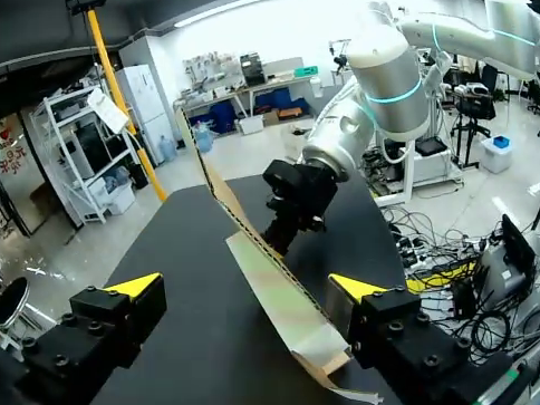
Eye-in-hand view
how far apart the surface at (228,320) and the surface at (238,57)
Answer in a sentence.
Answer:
A straight line from the surface at (228,320) to the surface at (238,57) would be 4843 mm long.
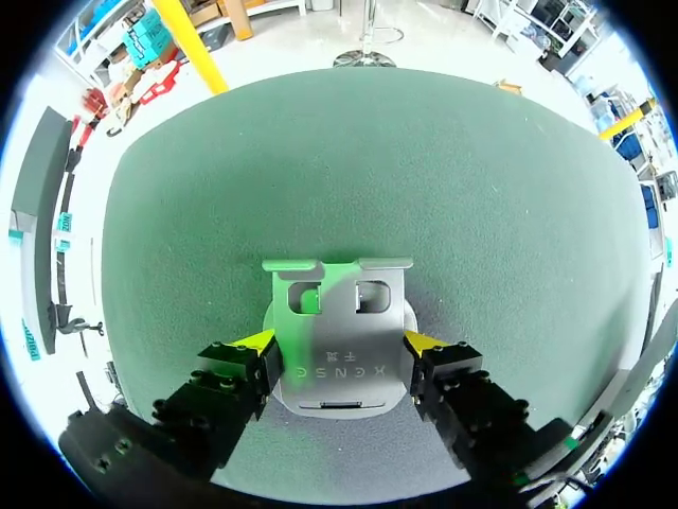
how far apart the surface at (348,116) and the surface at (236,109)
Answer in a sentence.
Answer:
A straight line from the surface at (348,116) to the surface at (236,109) would be 80 mm long.
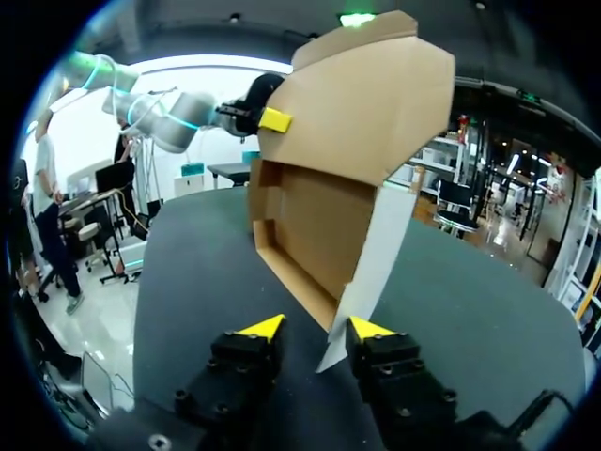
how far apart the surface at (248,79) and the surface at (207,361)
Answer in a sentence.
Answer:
A straight line from the surface at (248,79) to the surface at (207,361) would be 3607 mm long.
